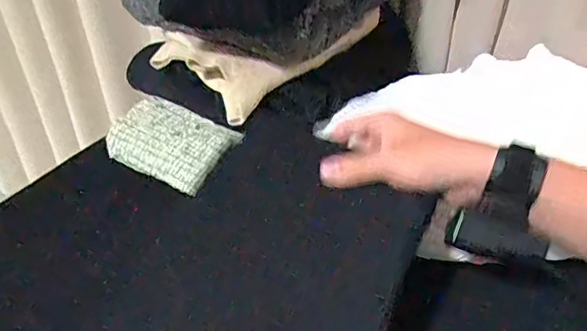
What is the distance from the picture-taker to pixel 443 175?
1.364 feet

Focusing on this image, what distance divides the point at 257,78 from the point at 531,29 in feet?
1.322

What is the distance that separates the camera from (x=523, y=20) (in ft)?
2.289

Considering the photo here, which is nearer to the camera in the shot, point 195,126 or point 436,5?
point 195,126

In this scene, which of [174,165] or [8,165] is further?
[8,165]

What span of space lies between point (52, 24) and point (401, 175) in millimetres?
815

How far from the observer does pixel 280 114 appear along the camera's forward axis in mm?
620

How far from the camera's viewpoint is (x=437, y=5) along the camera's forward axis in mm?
698

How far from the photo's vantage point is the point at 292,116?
0.623 meters

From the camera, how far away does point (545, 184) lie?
15.49 inches

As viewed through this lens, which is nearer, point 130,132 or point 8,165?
point 130,132

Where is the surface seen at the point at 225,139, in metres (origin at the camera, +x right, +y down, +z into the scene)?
(-0.078, -0.030, 0.616)

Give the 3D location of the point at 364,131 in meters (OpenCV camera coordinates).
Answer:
(0.061, -0.029, 0.461)

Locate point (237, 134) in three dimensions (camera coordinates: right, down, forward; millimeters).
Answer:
(-65, -35, 617)

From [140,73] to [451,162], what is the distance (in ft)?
1.423

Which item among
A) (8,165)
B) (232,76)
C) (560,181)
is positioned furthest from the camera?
(8,165)

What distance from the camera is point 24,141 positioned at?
126.8 centimetres

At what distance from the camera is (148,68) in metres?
0.672

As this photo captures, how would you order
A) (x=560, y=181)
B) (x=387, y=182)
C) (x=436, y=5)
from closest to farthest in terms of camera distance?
1. (x=560, y=181)
2. (x=387, y=182)
3. (x=436, y=5)

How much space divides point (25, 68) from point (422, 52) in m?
0.819

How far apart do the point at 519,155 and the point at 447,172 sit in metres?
0.053

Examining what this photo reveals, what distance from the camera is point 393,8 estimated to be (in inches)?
28.81

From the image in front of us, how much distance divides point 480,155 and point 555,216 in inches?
2.78
